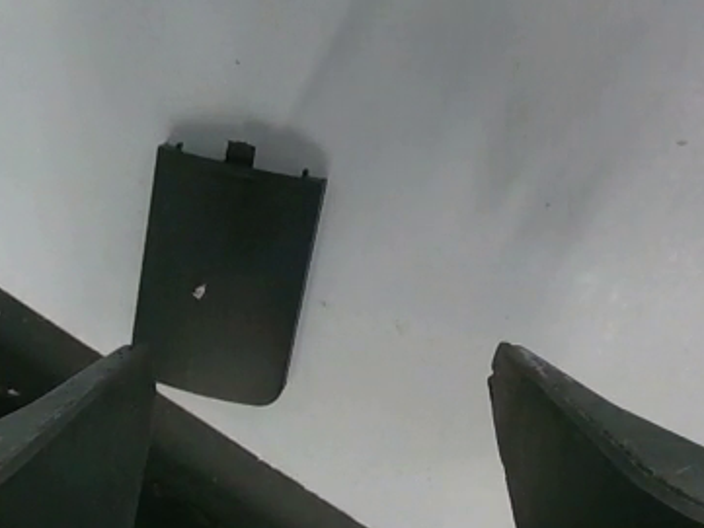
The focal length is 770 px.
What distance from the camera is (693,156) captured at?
6.32 inches

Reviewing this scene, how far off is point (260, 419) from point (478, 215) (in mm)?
73

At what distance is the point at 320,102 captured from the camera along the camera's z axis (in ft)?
0.547

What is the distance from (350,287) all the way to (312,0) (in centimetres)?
6.3

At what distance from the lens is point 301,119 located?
168 mm

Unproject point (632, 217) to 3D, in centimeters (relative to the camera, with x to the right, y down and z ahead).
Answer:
(6.0, -1.0, 16.5)

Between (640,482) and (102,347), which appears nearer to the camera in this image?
(640,482)

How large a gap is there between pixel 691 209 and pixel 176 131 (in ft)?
0.371

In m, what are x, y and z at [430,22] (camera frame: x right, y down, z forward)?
(0.016, -0.050, 0.160)

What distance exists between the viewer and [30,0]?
0.552 feet

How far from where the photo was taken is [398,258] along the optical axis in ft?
0.568

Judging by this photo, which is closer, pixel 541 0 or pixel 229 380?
pixel 541 0

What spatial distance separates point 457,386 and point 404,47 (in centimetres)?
7.7

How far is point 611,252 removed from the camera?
16.7 cm

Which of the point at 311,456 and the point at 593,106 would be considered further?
the point at 311,456

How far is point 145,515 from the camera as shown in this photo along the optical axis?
20.3 centimetres

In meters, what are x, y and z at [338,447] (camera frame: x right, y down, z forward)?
(-0.003, 0.045, 0.186)

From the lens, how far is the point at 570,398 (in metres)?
0.113

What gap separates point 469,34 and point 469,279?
0.053 m

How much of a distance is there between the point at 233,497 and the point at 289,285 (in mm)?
66

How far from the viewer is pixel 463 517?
187mm

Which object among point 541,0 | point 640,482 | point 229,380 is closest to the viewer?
point 640,482

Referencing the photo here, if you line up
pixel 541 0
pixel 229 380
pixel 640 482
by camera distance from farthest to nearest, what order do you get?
pixel 229 380, pixel 541 0, pixel 640 482
